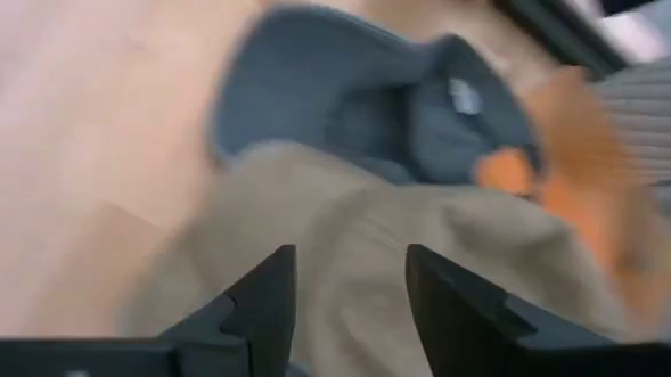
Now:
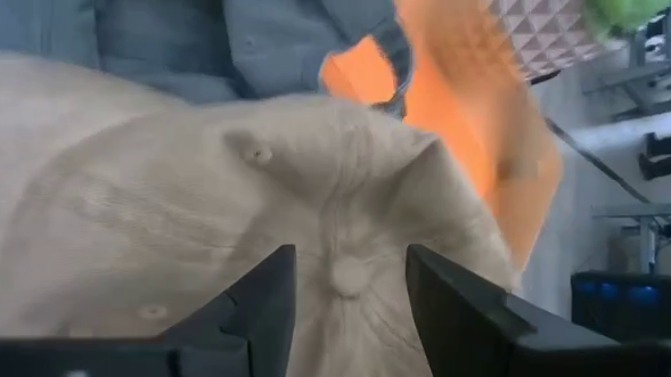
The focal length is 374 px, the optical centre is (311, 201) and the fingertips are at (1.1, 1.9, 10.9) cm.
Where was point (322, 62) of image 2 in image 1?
[475, 160]
